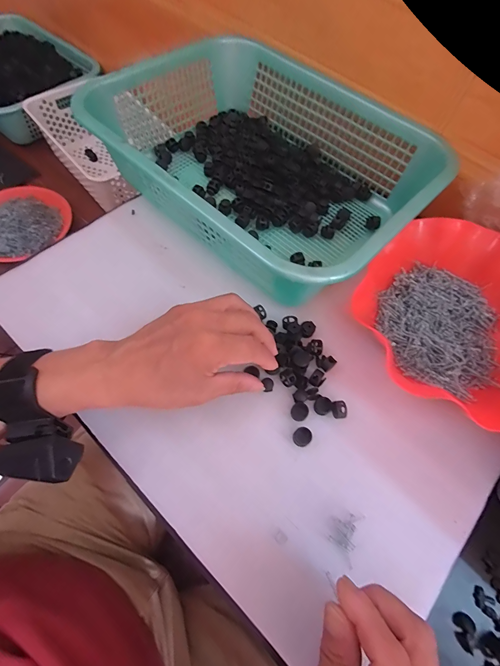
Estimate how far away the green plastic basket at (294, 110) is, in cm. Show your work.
Endpoints: (117, 70), (363, 268)
Real span ≈ 39.5 cm
Apparent span = √((363 - 117)² + (268 - 70)²) = 316 px
Focal length ≈ 330 px
Depth = focal length · real span / apparent span = 330 · 39.5 / 316 = 41.2 cm
